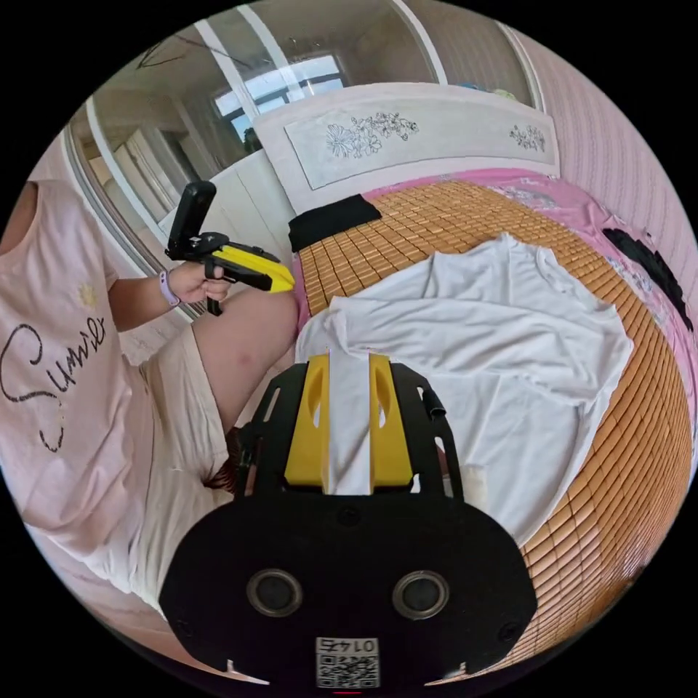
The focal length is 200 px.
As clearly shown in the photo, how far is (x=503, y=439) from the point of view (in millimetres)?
200

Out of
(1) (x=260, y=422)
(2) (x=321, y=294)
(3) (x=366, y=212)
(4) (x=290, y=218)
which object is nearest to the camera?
(1) (x=260, y=422)

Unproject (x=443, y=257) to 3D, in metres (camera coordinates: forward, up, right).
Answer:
(0.371, 0.203, 0.196)

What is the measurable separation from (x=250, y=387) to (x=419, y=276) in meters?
0.41

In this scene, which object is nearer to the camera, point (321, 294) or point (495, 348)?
point (495, 348)

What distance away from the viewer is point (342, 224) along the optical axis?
24.11 inches

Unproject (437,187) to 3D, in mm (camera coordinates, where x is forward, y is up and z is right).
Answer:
(665, 732, 384)

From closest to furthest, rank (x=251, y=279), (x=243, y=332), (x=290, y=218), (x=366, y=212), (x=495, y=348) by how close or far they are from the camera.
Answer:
(x=251, y=279), (x=495, y=348), (x=243, y=332), (x=366, y=212), (x=290, y=218)

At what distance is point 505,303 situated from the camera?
29.2 cm

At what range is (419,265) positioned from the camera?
0.38m

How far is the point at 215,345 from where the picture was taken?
0.33 metres

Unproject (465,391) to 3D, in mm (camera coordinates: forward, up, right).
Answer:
(246, -48, 155)

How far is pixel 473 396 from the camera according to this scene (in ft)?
0.79

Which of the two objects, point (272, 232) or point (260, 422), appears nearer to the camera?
point (260, 422)

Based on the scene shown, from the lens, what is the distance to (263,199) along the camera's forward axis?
81.4cm

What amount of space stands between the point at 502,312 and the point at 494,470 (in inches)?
9.81

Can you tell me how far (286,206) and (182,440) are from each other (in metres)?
1.11

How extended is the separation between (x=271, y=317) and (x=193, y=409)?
24.1 cm

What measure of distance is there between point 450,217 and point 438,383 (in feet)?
1.81

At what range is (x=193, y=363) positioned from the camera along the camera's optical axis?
29.1 centimetres

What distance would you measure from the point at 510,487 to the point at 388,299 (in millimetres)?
353

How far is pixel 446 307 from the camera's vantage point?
32.0 cm

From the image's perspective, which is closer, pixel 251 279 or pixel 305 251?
pixel 251 279
